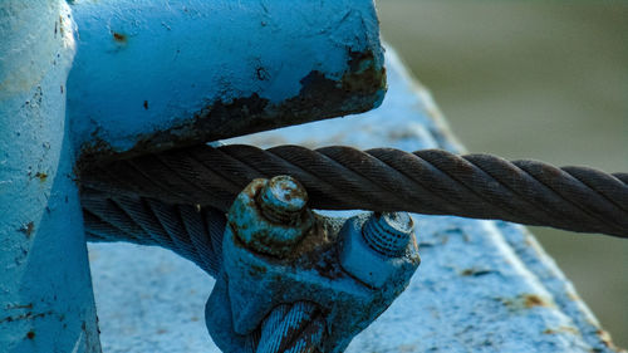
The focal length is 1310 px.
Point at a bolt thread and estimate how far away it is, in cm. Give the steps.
Pixel: (388, 233)
Edges: (363, 236), (412, 229)
Apparent size = √((412 − 363)² + (236 − 229)²) = 49 px
Physical size ≈ 1.6 cm
Depth = focal length × physical size ÷ apparent size = 1310 × 1.6 ÷ 49 = 42.8 cm
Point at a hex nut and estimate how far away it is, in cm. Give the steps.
Pixel: (270, 225)
Edges: (231, 206), (309, 229)
Apparent size = √((309 − 231)² + (229 − 206)²) = 81 px
Physical size ≈ 2.6 cm
Depth = focal length × physical size ÷ apparent size = 1310 × 2.6 ÷ 81 = 42.0 cm
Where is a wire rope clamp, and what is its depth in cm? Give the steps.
Pixel: (307, 264)
Edges: (219, 276), (417, 254)
Apparent size = √((417 − 219)² + (276 − 254)²) = 199 px
Physical size ≈ 6.5 cm
Depth = focal length × physical size ÷ apparent size = 1310 × 6.5 ÷ 199 = 42.8 cm
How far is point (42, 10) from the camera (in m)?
0.396
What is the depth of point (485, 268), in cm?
61.0
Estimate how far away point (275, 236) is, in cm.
41.9
